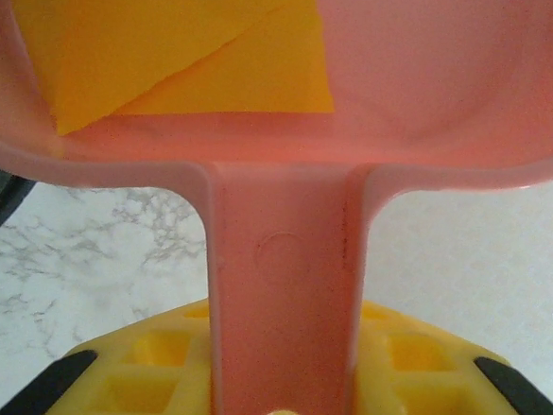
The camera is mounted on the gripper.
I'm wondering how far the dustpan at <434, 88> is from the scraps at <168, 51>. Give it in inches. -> 2.7 inches.
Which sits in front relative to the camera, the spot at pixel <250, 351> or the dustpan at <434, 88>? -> The spot at pixel <250, 351>.
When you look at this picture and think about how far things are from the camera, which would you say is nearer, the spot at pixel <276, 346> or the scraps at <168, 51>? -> The spot at pixel <276, 346>.
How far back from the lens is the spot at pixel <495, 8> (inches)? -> 3.7 inches.
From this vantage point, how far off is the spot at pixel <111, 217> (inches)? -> 19.7 inches.
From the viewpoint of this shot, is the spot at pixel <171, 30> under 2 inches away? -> No.
